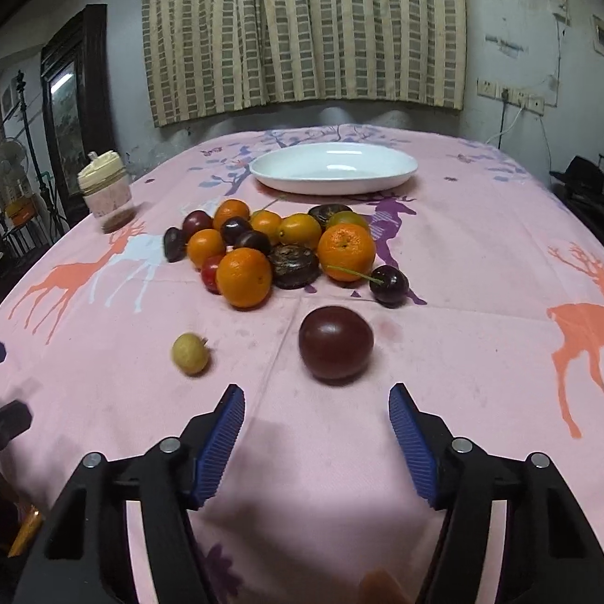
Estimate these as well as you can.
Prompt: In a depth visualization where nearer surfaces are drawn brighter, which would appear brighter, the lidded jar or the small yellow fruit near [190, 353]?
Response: the small yellow fruit

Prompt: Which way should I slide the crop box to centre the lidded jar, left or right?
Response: left

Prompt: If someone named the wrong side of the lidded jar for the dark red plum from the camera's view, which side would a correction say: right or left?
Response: right

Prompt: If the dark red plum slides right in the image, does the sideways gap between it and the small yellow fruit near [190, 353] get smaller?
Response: no

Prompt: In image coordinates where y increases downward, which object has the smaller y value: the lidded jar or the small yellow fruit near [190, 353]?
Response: the lidded jar

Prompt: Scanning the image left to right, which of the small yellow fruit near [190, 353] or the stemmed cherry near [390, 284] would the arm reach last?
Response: the stemmed cherry

